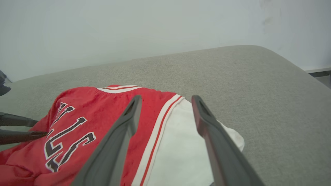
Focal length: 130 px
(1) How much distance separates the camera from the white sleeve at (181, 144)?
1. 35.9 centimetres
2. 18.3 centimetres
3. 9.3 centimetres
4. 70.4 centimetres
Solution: 2. 18.3 centimetres
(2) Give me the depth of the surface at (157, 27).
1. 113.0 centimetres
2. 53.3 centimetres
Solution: 2. 53.3 centimetres
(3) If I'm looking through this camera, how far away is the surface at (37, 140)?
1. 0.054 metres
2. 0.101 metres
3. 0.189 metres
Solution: 3. 0.189 metres
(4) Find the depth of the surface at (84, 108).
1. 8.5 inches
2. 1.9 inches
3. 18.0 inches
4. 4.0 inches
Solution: 1. 8.5 inches
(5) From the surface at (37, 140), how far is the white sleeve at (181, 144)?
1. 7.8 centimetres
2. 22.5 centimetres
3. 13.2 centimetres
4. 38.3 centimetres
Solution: 2. 22.5 centimetres
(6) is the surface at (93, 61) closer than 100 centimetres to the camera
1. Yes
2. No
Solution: 1. Yes
